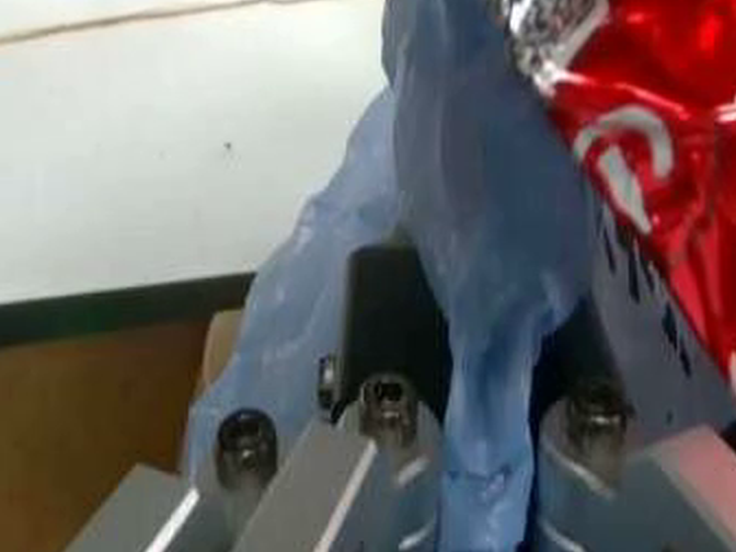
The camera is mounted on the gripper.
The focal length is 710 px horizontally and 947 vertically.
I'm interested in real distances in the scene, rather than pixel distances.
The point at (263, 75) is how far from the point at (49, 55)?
~0.071 metres
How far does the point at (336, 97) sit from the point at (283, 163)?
~0.037 metres
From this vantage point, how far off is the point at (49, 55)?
~0.220 metres
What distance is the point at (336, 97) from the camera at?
~0.269 metres
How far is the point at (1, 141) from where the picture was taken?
~0.201 metres
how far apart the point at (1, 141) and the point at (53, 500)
~0.806 metres
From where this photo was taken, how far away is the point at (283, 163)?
~0.244 metres
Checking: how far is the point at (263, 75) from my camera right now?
~0.257 metres
